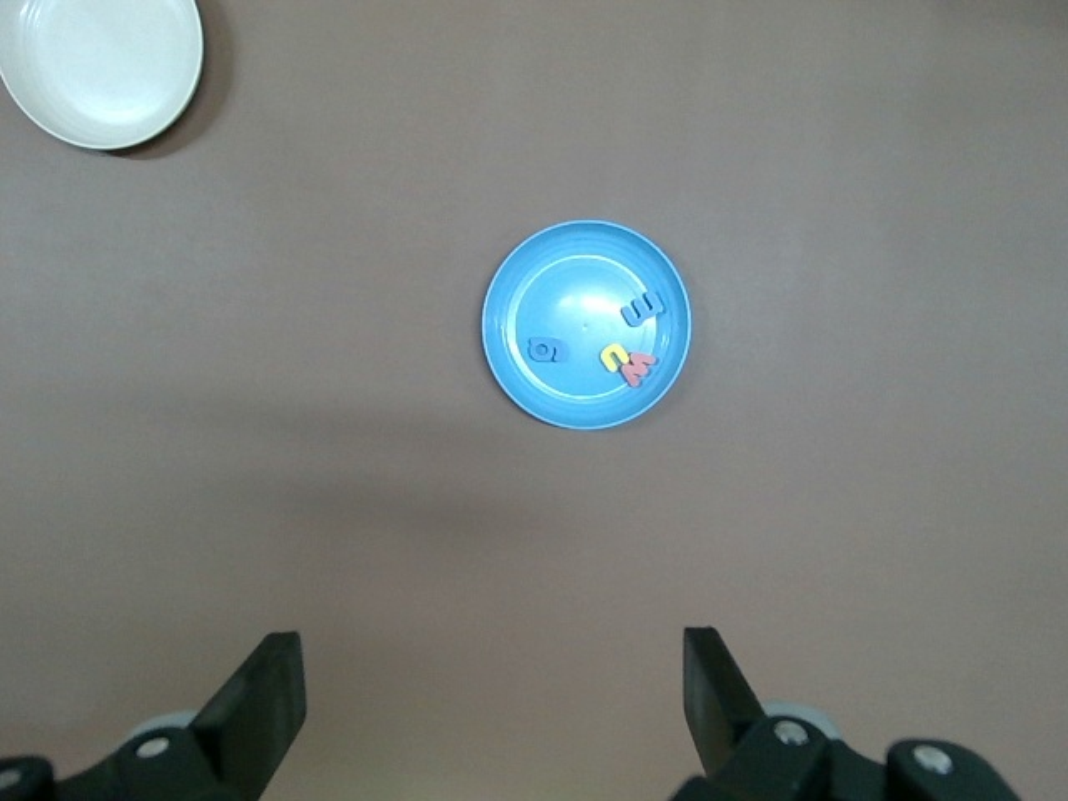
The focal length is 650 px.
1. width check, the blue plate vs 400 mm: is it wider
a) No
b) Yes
a
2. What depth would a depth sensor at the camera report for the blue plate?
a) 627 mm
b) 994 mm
a
